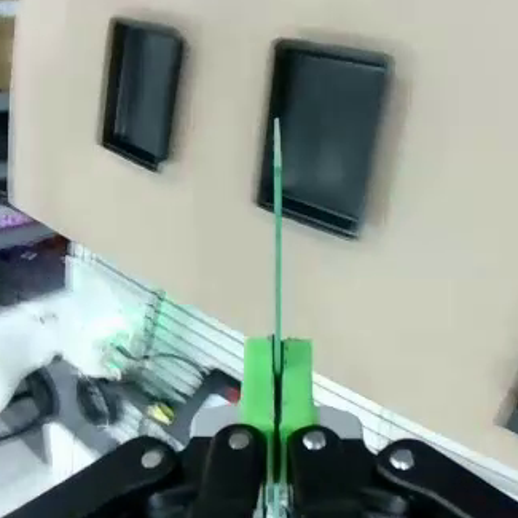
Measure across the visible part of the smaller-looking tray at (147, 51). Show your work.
Real size ≈ 18.9 cm
Opposite edges: (129, 160), (149, 24)
Apparent size = √((149 − 129)² + (160 − 24)²) = 137 px
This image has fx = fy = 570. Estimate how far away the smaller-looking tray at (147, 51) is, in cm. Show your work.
Depth = focal length × real size / apparent size = 570 × 18.9 / 137 = 78.6 cm
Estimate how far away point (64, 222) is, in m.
0.945
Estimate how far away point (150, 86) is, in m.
0.756
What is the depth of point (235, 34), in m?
0.657
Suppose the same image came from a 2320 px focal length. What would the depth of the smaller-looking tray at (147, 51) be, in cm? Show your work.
Depth = focal length × real size / apparent size = 2320 × 18.9 / 137 = 320.1 cm
